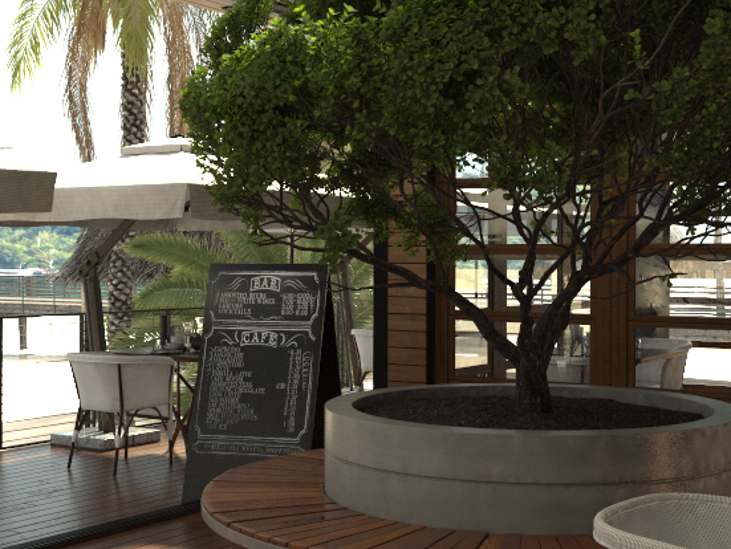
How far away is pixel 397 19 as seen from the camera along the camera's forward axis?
3.34 m

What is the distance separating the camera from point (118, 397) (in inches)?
307

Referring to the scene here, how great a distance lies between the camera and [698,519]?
318cm

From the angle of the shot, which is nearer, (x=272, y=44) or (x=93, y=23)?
(x=272, y=44)

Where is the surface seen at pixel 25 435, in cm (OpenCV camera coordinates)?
(-660, 313, 2301)

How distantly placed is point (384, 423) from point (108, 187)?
383cm

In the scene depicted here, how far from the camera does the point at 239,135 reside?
12.0 ft

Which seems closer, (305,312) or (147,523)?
(147,523)

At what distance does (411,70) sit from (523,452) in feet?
4.40

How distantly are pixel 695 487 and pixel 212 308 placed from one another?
3761mm

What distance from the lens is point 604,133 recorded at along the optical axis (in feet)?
16.7

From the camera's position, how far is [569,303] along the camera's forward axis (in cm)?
429

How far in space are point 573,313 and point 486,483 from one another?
3.84 meters

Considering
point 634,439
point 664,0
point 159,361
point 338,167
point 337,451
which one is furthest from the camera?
point 159,361

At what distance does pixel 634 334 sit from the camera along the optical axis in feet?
24.1

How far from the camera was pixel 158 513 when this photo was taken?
6.43m

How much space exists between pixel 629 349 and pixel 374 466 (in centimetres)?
364

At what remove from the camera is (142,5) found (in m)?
13.1

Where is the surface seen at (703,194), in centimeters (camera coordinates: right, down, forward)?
(152, -36, 526)

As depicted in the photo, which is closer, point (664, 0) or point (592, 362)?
point (664, 0)

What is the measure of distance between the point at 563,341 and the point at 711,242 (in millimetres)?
1166

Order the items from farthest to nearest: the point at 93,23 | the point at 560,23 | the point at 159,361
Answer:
the point at 93,23 > the point at 159,361 > the point at 560,23

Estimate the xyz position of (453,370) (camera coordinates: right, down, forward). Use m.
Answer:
(0.60, 0.66, 8.08)
